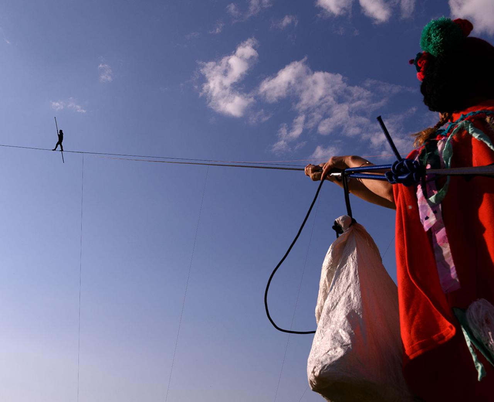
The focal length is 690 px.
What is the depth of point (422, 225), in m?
2.118
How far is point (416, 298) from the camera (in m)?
2.028
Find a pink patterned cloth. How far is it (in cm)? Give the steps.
Position in the image: (437, 232)
Opposite edges: (437, 143), (448, 292)
Span in pixels = √((448 - 437)² + (292 - 143)²) = 149 px
True span ≈ 44.2 cm
Distance from the camera = focal length · true span / span in pixels = 690 · 44.2 / 149 = 204.7 cm
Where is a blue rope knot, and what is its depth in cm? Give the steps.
Position in the image: (405, 172)
Opposite edges: (385, 175), (423, 169)
Span in pixels = √((423 - 385)² + (175 - 169)²) = 38 px
True span ≈ 12.0 cm
Distance from the camera = focal length · true span / span in pixels = 690 · 12.0 / 38 = 217.9 cm
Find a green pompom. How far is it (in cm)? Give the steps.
Position in the image: (441, 36)
Opposite edges: (420, 42), (462, 31)
Span in pixels = √((462 - 420)² + (42 - 31)²) = 43 px
True span ≈ 14.2 cm
Distance from the camera = focal length · true span / span in pixels = 690 · 14.2 / 43 = 227.9 cm
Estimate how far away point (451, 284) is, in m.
1.987
